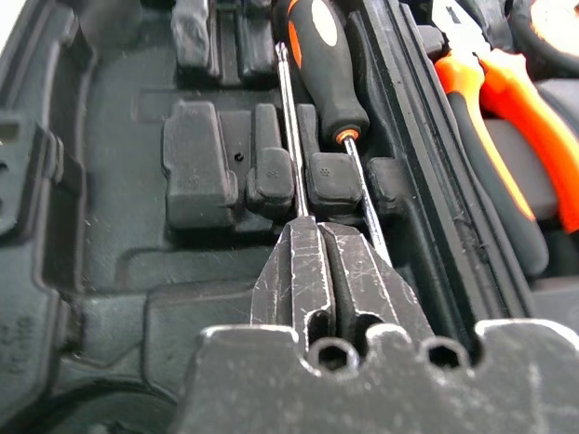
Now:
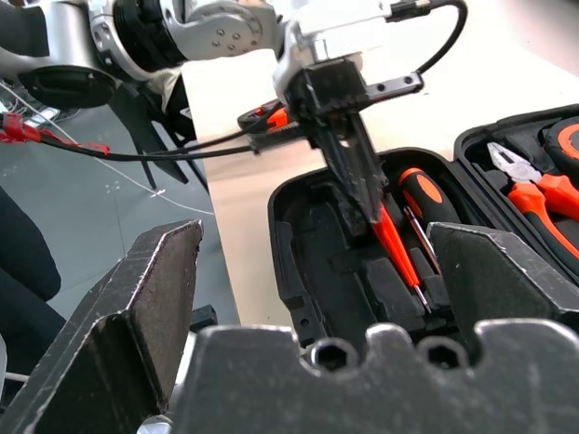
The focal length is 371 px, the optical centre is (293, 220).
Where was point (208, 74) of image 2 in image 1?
out of view
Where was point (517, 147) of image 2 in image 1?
[473, 7]
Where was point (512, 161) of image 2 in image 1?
[458, 21]
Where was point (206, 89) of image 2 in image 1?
out of view
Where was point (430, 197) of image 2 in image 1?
[320, 34]
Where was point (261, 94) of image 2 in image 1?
out of view
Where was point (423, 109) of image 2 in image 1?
out of view
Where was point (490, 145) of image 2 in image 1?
out of view
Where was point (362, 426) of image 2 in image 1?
on the gripper
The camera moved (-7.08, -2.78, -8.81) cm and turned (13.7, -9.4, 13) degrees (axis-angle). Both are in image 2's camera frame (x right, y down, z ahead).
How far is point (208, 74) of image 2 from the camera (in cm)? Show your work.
In image 1: out of view, so can't triangulate
Estimated depth: about 50.5 cm
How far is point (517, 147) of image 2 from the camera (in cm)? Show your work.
In image 1: (473, 7)
Lens distortion: small
With the camera's turn undone = (473, 7) rotated by (-13.7, 9.4, -13) degrees = (485, 61)
Disparity in y = 61 - 147 = -86 px
Pixels from centre = 61 - 220 = -159 px
Depth = (focal length * move down - pixels from centre * move ahead) / disparity = (371 * (-2.78) - (-159) * (-8.81)) / (-86) = (-1031.38 - 1400.79) / (-86) = -2432.17 / (-86) = 28.3 cm
